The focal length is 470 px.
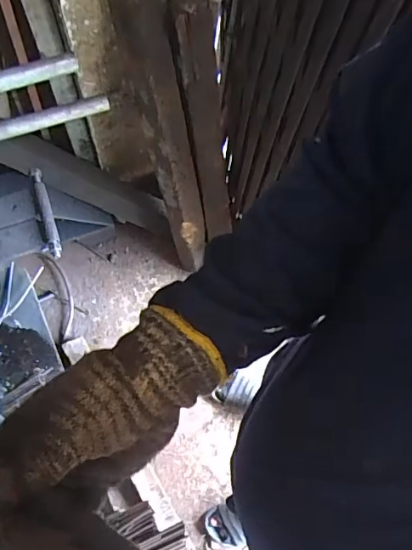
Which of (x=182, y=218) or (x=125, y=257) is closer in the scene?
(x=182, y=218)

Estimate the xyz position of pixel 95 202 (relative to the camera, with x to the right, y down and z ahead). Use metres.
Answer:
(-0.290, -0.185, 1.243)

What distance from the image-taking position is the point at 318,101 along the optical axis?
0.808 metres

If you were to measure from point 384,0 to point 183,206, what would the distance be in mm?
633

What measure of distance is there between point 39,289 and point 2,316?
428mm

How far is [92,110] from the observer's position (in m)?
0.783

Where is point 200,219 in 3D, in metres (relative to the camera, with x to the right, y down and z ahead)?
(-0.015, -0.135, 1.214)

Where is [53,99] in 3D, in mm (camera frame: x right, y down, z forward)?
(-326, -369, 1023)

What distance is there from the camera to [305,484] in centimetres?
27.5

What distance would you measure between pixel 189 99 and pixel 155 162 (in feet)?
0.552

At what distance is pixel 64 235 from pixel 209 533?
2.764ft

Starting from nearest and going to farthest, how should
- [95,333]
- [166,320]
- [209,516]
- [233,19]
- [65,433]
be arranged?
1. [65,433]
2. [166,320]
3. [233,19]
4. [209,516]
5. [95,333]

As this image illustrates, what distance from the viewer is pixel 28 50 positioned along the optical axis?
92.1 cm

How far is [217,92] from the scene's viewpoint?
3.333 ft

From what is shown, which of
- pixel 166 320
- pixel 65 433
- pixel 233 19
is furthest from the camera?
pixel 233 19

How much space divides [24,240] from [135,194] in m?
0.433

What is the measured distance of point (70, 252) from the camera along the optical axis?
4.435ft

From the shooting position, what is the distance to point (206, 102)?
101.2 centimetres

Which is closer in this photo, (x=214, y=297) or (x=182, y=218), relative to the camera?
(x=214, y=297)

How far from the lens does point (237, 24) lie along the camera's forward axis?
1.026m

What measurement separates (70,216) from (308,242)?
3.252 ft

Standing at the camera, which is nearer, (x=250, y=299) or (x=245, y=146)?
(x=250, y=299)

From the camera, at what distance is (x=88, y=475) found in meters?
0.309
